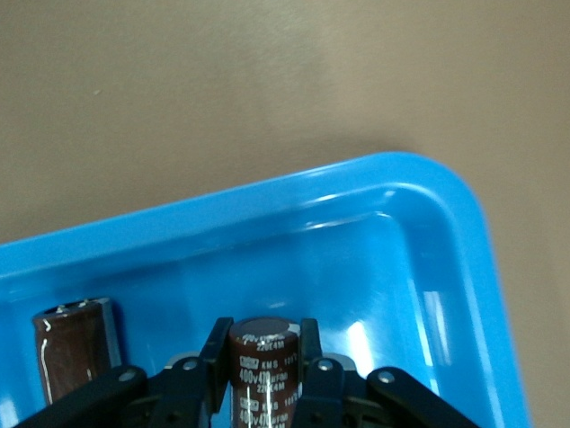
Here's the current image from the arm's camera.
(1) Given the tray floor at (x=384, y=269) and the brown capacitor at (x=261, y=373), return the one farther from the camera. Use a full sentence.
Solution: Measured from the camera, the farther of the tray floor at (x=384, y=269) and the brown capacitor at (x=261, y=373) is the tray floor.
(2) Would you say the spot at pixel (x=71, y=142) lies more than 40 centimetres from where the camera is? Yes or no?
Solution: no
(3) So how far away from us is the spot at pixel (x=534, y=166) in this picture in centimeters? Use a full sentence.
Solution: The distance between the lens and the spot at pixel (x=534, y=166) is 16.4 centimetres.
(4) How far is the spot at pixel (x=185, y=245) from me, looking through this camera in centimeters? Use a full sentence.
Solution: The spot at pixel (x=185, y=245) has a depth from the camera of 15.0 centimetres.
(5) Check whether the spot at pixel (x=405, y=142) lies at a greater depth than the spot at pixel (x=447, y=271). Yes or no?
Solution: yes
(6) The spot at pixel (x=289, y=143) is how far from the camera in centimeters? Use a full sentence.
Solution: The spot at pixel (x=289, y=143) appears at a camera distance of 16.5 centimetres.
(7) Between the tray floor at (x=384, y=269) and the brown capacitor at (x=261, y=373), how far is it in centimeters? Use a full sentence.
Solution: distance from the brown capacitor at (x=261, y=373) to the tray floor at (x=384, y=269) is roughly 7.4 centimetres
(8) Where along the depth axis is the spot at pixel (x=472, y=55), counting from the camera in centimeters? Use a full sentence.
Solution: The spot at pixel (x=472, y=55) lies at roughly 16.3 centimetres from the camera.
